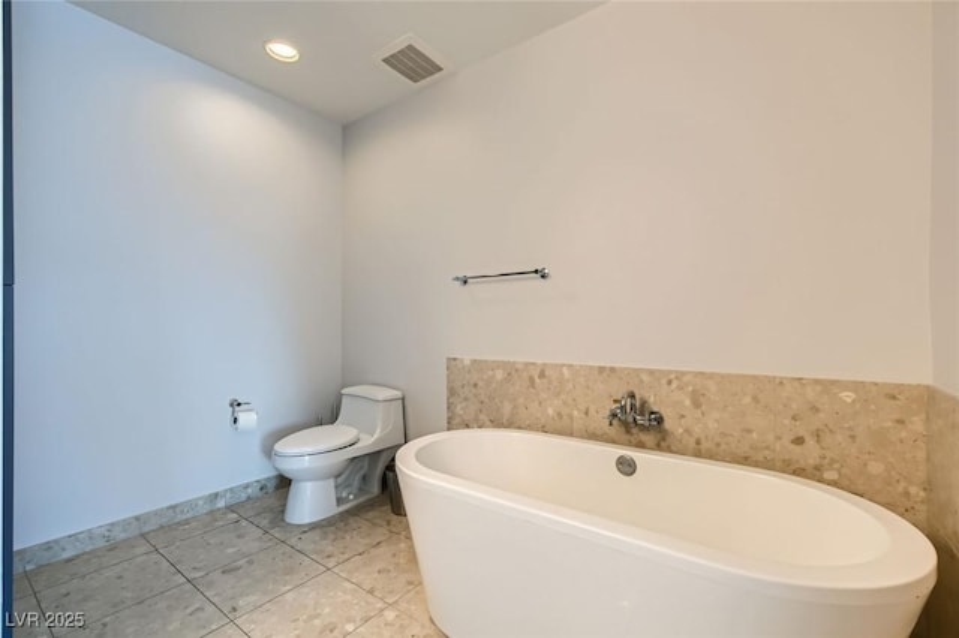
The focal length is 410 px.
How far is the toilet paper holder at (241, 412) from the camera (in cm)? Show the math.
Edges: (240, 400), (240, 431)
True size ≈ 17.2 cm
Apparent size = 431 - 400 = 31 px
Distance from the camera = focal length · true size / apparent size = 410 · 17.2 / 31 = 227.5 cm
